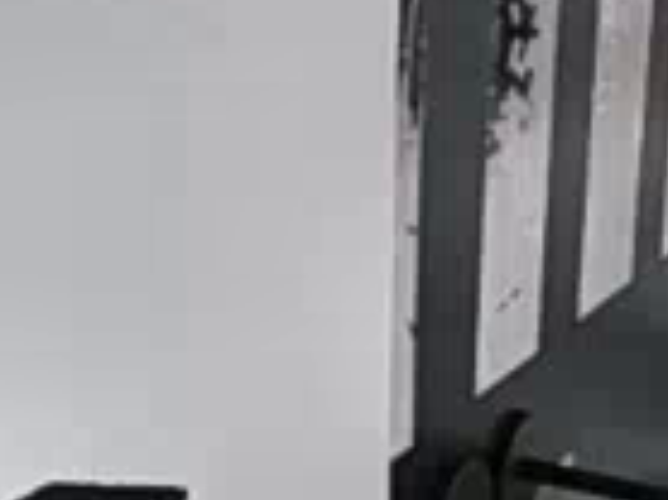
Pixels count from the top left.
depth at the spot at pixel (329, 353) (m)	0.60
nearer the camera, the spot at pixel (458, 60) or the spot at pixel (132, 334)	spot at pixel (132, 334)
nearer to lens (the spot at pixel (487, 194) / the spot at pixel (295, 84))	spot at pixel (295, 84)
